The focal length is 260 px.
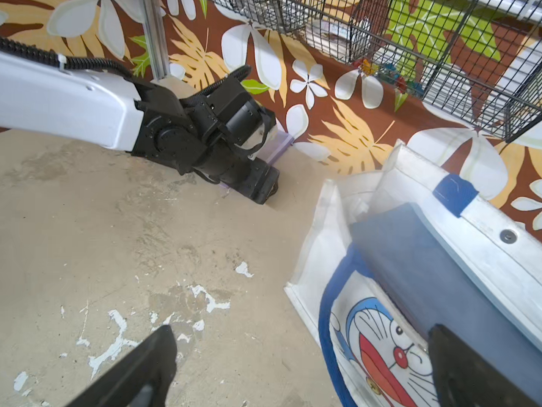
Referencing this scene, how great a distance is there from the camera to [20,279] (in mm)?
400

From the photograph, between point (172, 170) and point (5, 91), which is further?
point (172, 170)

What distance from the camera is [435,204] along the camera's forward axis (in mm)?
290

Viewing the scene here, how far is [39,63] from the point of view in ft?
0.75

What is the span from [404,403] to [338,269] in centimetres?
14.9

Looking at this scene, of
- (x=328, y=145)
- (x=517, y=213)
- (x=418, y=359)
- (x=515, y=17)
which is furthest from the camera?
(x=328, y=145)

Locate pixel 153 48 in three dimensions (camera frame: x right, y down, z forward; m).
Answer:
(-0.329, -0.415, 0.760)

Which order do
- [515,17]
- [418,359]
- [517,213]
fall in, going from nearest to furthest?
1. [418,359]
2. [515,17]
3. [517,213]

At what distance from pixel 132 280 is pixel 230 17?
0.55 m

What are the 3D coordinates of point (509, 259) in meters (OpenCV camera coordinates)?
(0.247, 0.054, 0.239)

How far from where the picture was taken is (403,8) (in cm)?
37.5

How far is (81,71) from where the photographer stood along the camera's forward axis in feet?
0.82

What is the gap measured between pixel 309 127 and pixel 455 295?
472 mm

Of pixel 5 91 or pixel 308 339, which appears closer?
pixel 5 91

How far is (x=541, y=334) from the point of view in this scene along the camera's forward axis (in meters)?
0.23

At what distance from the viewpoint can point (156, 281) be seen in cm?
41.2

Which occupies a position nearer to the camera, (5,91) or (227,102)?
(5,91)

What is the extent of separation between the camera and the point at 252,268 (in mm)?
437

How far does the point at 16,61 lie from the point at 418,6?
0.48 metres

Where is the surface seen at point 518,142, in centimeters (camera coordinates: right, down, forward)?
(40.8, -9.4, 37.2)

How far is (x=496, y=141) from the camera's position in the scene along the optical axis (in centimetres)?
39.1

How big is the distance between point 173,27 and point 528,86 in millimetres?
794

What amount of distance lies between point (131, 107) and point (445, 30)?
444 mm
